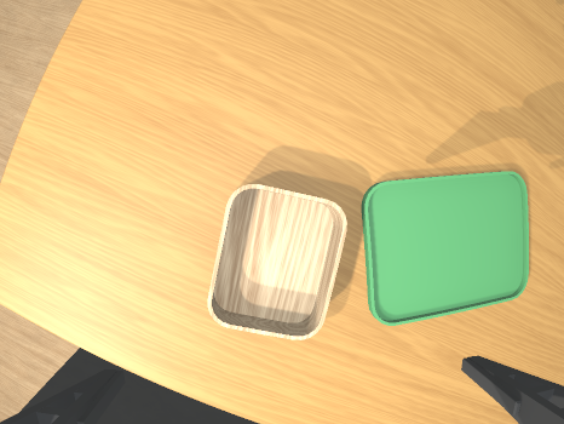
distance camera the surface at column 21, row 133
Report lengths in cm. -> 30.4 cm
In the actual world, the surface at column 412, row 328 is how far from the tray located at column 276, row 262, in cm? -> 14.7 cm
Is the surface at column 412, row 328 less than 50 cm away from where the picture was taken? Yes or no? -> yes
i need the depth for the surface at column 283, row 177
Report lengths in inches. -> 13.1 in
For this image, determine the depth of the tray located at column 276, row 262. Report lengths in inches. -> 13.1 in
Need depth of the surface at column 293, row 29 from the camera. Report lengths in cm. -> 32.6 cm
